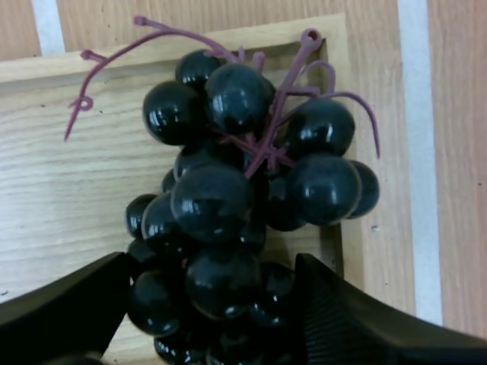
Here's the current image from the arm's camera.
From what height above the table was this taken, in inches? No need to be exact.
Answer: Roughly 5 inches
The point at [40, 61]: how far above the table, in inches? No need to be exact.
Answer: Roughly 1 inch
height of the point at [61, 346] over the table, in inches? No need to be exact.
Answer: Roughly 3 inches
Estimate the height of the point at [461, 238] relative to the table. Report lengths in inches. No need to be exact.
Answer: Roughly 0 inches
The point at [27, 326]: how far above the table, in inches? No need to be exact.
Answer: Roughly 3 inches
